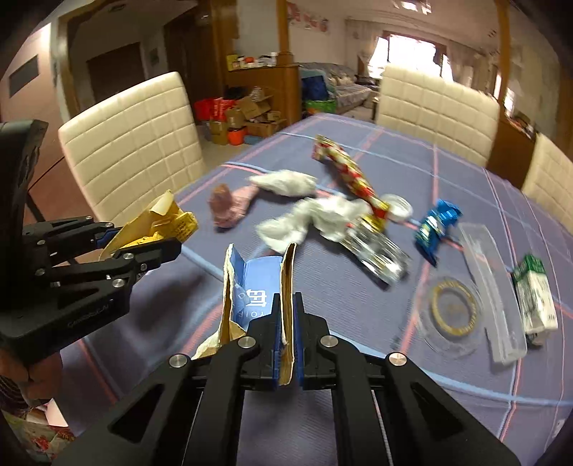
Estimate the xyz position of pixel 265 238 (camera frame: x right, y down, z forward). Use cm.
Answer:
(-1.9, -0.5, 20.0)

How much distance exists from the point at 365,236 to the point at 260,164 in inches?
8.35

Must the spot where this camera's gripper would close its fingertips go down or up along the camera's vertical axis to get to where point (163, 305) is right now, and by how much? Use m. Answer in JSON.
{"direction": "down", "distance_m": 0.021}

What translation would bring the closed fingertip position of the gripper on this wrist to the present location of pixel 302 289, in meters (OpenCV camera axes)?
(0.012, 0.003, 0.058)

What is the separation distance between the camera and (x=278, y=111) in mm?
2053

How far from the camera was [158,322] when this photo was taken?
0.165 m

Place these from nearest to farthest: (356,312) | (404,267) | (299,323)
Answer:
(299,323)
(356,312)
(404,267)

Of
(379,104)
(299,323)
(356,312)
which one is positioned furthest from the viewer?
(379,104)

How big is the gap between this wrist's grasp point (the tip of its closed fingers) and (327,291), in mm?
65

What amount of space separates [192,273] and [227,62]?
107.83 inches

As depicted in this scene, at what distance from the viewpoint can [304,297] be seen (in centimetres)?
18.2

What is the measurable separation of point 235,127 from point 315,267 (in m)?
2.434

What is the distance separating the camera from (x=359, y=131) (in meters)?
0.453

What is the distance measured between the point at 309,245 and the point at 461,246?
0.194m

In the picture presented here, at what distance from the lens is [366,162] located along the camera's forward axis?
0.342 metres

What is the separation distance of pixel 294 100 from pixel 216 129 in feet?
3.111

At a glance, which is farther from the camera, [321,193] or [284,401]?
[321,193]

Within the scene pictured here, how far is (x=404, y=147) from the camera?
399 mm

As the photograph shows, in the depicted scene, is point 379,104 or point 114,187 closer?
point 114,187

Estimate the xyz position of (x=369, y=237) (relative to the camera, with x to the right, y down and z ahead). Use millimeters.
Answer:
(84, -6, 214)

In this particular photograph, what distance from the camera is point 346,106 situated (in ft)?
9.897

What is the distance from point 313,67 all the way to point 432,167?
3.992 metres

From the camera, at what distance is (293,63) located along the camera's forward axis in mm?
1702

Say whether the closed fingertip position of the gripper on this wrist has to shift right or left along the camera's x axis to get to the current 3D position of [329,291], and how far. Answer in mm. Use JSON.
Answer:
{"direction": "right", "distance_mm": 36}

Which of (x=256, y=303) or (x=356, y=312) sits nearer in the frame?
(x=256, y=303)

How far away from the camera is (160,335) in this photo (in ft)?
0.513

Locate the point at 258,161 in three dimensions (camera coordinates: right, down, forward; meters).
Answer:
(-0.046, -0.137, 0.348)
